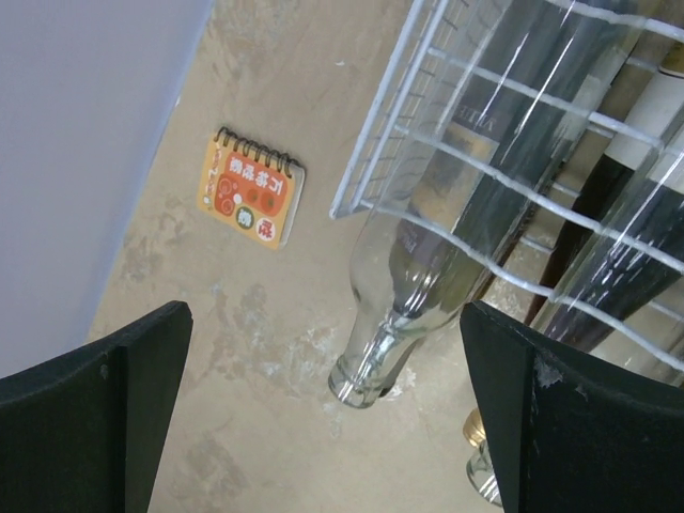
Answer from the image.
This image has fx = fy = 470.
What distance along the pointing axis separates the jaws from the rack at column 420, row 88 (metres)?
0.131 metres.
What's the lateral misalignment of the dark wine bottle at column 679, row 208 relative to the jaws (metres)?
0.157 metres to the right.
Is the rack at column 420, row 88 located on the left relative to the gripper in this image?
No.
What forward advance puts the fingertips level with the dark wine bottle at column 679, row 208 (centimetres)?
6.5 centimetres.
